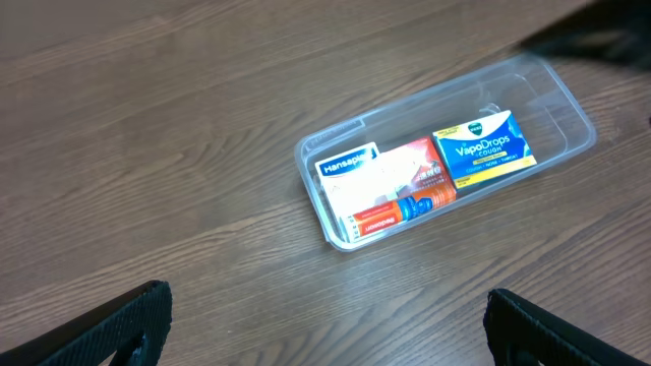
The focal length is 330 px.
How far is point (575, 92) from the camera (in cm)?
48.8
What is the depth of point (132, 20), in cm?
53.1
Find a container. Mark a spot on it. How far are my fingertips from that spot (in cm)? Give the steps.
Where the fingertips would meet: at (323, 300), depth ≈ 9.5 cm
Container: at (516, 85), depth ≈ 44.4 cm
Forward = object depth − fingertip depth = 44.4 − 9.5 = 34.9 cm
Right of the fingertips ≈ 25.7 cm
Down from the fingertips ≈ -16.7 cm
Distance = √(forward² + right² + down²) = √(34.9² + 25.7² + (-16.7)²) = 46.4 cm
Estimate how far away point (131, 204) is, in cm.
44.4
